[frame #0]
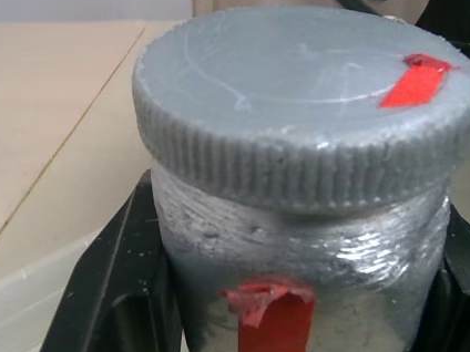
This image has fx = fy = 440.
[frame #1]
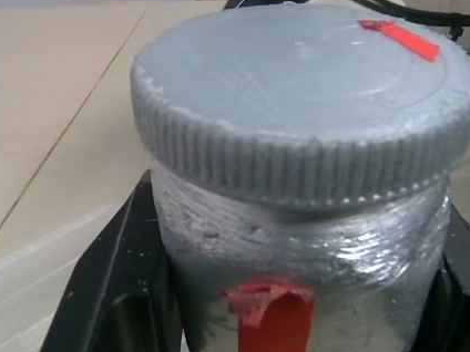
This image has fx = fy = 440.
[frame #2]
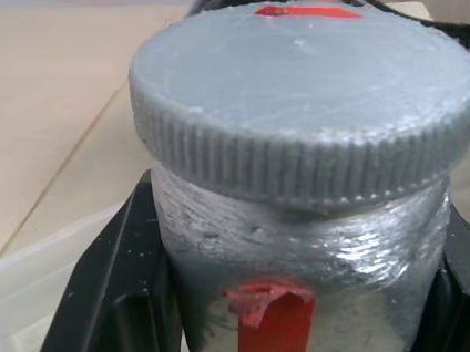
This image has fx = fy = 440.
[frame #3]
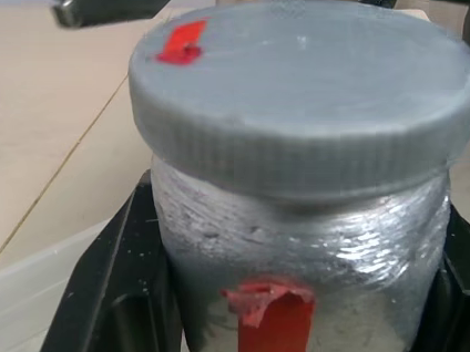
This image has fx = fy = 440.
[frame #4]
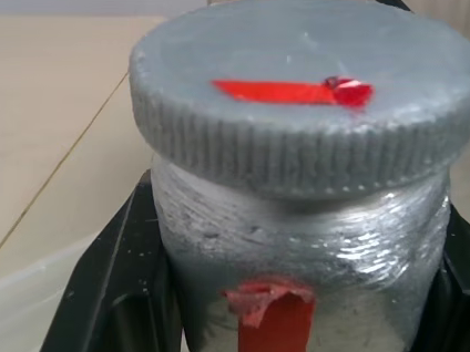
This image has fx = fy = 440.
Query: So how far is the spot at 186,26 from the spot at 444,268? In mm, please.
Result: 54
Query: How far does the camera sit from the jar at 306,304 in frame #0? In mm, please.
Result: 58
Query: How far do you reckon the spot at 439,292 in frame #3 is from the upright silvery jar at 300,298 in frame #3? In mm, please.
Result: 22
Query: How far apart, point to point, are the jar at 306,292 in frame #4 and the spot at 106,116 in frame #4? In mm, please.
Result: 381
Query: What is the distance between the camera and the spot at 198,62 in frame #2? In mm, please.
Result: 60
